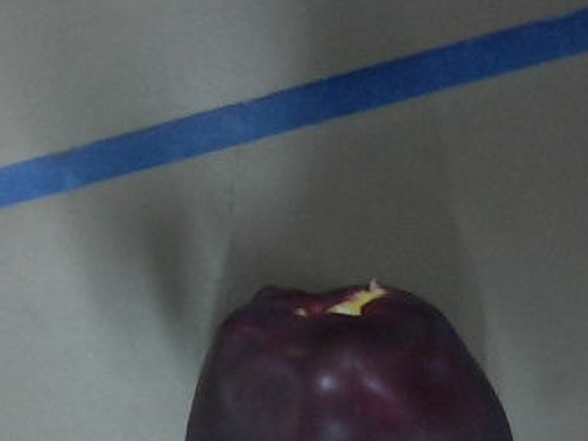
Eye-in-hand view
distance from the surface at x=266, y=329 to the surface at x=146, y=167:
53mm
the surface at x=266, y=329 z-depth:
179mm
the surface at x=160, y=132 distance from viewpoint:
199mm
